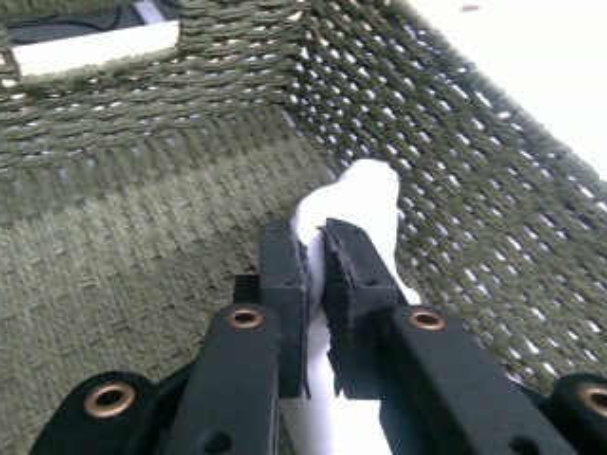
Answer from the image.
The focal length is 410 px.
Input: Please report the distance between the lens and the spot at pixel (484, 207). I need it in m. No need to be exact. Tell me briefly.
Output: The depth of the spot at pixel (484, 207) is 0.20 metres.
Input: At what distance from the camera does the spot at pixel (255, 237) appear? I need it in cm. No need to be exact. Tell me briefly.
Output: The spot at pixel (255, 237) sits 24 centimetres from the camera.
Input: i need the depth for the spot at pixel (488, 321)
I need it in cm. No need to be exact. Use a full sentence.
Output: In this image, the depth of the spot at pixel (488, 321) is roughly 22 centimetres.
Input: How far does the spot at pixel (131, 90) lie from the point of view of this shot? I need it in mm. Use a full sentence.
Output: From where the picture was taken, the spot at pixel (131, 90) is about 230 millimetres away.
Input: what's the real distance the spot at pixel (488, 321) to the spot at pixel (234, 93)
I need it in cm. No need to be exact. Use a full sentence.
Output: The Euclidean distance from the spot at pixel (488, 321) to the spot at pixel (234, 93) measures 21 centimetres.
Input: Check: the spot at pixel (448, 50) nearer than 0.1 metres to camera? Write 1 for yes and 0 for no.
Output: 0
